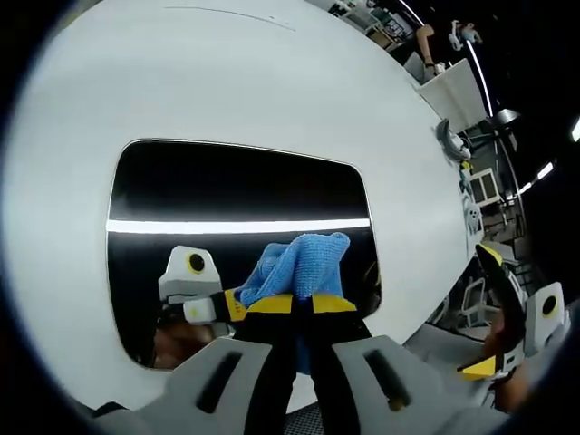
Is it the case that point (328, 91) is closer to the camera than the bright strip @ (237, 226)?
No.
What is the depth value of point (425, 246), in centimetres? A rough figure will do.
Around 27 cm.
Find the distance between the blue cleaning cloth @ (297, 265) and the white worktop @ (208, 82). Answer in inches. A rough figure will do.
Around 8 in.
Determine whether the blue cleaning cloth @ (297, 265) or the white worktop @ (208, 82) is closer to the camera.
The blue cleaning cloth.
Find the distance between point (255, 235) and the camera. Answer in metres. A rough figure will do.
Around 0.13 m.
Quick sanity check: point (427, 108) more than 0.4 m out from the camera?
Yes.
